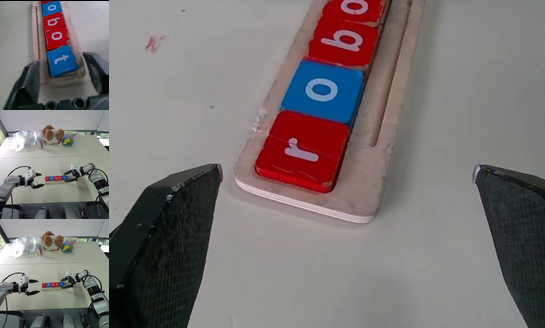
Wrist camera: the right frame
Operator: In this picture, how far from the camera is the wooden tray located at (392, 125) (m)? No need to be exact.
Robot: Depth: 0.16 meters.
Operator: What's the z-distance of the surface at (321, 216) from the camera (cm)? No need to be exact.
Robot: Around 14 centimeters.
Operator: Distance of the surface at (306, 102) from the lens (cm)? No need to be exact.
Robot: It's roughly 16 centimeters from the lens.
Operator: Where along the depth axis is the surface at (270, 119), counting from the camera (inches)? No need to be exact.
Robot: The surface at (270, 119) sits about 6 inches away.
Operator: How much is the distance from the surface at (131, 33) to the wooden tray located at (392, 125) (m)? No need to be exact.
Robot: Just about 0.14 meters.
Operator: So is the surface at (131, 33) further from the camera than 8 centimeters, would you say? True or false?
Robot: true
